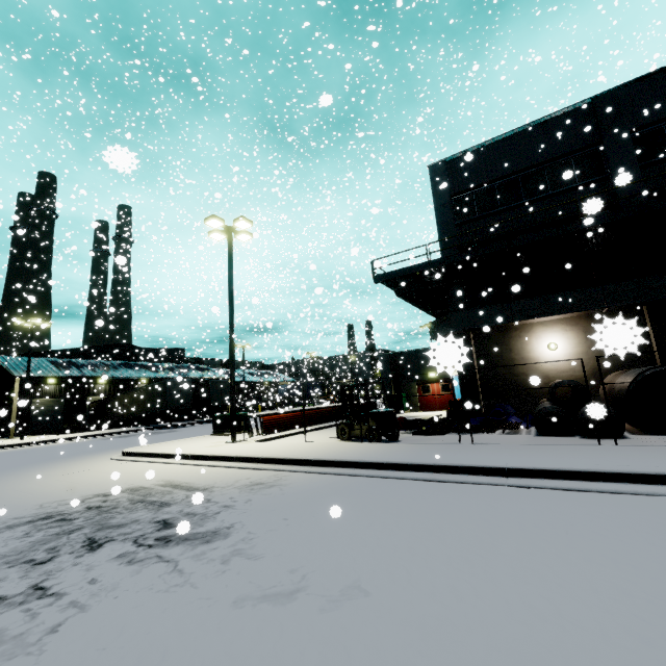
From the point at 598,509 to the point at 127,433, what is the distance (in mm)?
32936

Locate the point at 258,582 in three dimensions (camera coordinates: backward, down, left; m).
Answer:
(-3.54, 2.65, 0.79)

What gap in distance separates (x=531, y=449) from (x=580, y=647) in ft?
21.7

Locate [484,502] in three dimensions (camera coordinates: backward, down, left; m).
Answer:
(-5.48, 2.78, -2.49)

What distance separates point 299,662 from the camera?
243 centimetres

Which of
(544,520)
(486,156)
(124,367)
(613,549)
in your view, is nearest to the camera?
(613,549)

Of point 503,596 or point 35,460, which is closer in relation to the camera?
point 503,596

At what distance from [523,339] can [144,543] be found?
17274mm

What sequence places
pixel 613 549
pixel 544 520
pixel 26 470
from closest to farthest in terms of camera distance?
pixel 613 549 → pixel 544 520 → pixel 26 470

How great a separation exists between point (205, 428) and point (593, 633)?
96.9ft

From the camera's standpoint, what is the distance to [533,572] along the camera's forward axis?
3348 mm

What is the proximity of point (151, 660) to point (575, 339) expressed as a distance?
60.1ft

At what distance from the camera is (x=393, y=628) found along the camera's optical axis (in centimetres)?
271

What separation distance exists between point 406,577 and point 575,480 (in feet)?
14.5

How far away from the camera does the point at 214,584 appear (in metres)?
3.57

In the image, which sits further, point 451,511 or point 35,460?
point 35,460

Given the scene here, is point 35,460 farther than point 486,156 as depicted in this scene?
No

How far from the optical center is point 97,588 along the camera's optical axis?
3670 millimetres

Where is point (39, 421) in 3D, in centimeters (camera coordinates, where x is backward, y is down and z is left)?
(-3516, 939, 3104)

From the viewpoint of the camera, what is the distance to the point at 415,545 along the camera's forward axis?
4.11 metres

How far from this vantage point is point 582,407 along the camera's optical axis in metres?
10.6

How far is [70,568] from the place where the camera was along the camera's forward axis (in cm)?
419

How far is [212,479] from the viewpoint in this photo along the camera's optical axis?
8.67m
